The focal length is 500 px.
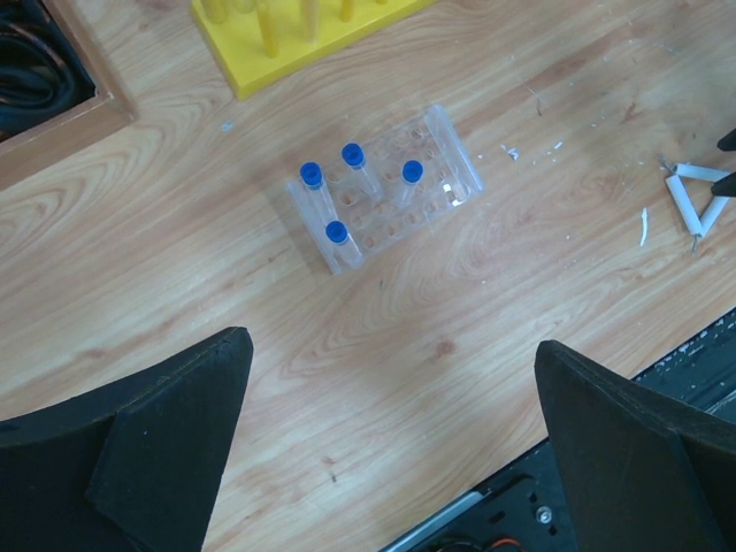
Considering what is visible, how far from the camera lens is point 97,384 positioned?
15.06 inches

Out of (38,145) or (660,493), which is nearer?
(660,493)

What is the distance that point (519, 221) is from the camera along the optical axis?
415 mm

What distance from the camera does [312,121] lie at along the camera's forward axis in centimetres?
39.7

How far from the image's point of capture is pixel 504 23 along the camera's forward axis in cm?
41.2

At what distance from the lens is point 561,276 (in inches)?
16.52

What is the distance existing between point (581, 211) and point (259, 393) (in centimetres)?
31.0

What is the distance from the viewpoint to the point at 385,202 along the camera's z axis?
40.0 cm

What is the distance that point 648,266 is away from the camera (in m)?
0.43

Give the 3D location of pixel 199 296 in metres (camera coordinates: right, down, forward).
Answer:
(-0.129, 0.016, 0.390)

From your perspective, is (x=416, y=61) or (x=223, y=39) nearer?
(x=223, y=39)

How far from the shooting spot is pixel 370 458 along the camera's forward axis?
40.5 centimetres

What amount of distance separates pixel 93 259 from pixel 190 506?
0.33 m

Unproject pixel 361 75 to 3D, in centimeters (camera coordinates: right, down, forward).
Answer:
(-0.5, -16.1, 40.1)

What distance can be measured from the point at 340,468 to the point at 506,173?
0.28 metres

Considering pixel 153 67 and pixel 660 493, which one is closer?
pixel 660 493

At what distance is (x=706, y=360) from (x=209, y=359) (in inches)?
18.59
